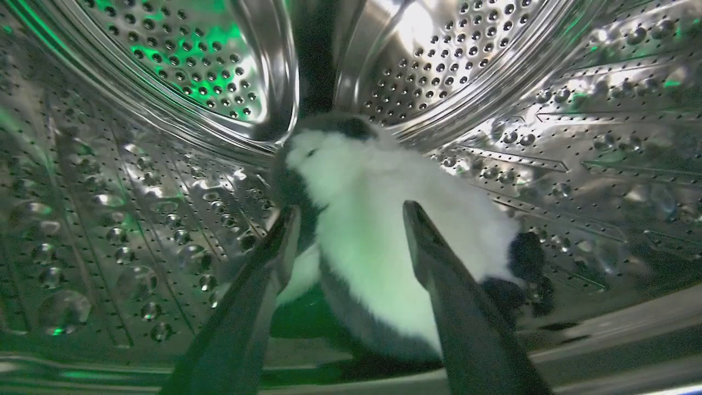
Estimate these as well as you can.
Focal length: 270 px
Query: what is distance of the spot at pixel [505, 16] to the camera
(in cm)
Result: about 25.4 centimetres
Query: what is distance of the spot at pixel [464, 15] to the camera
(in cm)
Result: about 25.5 centimetres
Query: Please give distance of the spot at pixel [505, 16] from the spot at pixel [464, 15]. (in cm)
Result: about 4.0 centimetres
